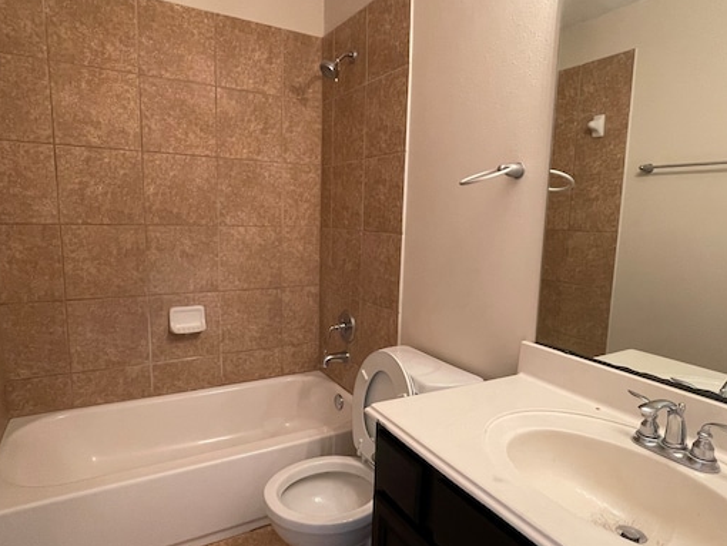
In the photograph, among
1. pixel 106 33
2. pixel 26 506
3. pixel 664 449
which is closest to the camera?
pixel 664 449

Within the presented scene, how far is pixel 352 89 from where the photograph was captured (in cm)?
204

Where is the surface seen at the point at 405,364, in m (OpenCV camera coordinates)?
(0.14, 0.31, 1.46)

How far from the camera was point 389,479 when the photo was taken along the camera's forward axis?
94 centimetres

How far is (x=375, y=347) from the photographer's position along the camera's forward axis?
195cm

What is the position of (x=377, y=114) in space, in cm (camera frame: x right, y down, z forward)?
(6, -67, 186)

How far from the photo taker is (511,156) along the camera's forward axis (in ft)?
4.18

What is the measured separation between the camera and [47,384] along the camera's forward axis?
1.94m

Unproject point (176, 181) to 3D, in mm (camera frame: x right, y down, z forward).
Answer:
(-874, -424, 2065)

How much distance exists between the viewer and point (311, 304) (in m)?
2.48

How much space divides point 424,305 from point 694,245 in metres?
0.90

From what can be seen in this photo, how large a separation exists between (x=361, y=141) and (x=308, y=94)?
1.81 feet

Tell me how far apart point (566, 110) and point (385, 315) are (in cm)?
104

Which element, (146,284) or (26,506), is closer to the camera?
(26,506)

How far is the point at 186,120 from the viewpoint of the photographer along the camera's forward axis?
205 cm

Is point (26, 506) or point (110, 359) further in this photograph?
point (110, 359)

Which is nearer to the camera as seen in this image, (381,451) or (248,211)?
(381,451)

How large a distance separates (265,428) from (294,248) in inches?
38.7

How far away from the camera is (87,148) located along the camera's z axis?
1886 mm

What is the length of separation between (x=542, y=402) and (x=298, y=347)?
5.37 feet

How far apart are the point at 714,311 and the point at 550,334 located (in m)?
0.39

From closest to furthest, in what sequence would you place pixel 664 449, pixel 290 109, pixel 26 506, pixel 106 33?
pixel 664 449 < pixel 26 506 < pixel 106 33 < pixel 290 109

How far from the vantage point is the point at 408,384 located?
4.47 ft
